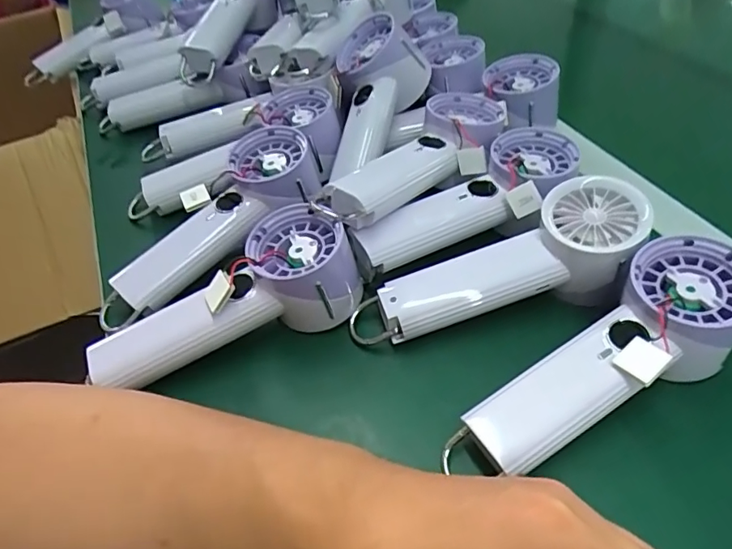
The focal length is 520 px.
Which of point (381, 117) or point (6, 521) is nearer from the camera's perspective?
point (6, 521)

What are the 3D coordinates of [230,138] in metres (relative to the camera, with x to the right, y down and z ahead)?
(-0.116, -0.117, 0.446)

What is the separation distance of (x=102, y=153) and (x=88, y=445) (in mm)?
397

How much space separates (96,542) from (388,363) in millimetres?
179

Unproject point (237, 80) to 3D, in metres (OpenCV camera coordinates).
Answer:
(-0.125, -0.189, 0.507)

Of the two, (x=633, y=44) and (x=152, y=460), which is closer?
(x=152, y=460)

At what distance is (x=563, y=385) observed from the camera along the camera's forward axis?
27.3 cm

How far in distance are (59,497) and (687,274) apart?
1.115 ft

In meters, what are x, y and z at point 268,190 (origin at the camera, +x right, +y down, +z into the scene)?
(-0.073, -0.062, 0.388)

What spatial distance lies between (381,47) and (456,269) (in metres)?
0.20

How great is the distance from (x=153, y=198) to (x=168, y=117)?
107 mm

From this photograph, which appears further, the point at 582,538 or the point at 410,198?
the point at 410,198

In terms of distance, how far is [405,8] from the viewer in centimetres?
52.0

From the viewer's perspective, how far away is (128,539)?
22.6 cm

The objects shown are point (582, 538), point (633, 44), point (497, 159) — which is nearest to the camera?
point (582, 538)

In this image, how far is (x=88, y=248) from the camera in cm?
59.1

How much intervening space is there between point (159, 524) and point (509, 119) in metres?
0.39

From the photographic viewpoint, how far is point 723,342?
0.26m

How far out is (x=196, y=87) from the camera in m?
0.51

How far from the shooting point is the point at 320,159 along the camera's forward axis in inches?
17.79

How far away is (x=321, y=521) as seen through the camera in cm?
19.3

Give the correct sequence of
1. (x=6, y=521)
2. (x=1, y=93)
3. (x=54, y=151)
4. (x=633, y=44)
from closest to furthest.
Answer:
(x=6, y=521) < (x=54, y=151) < (x=1, y=93) < (x=633, y=44)

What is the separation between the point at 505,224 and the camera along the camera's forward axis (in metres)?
0.37
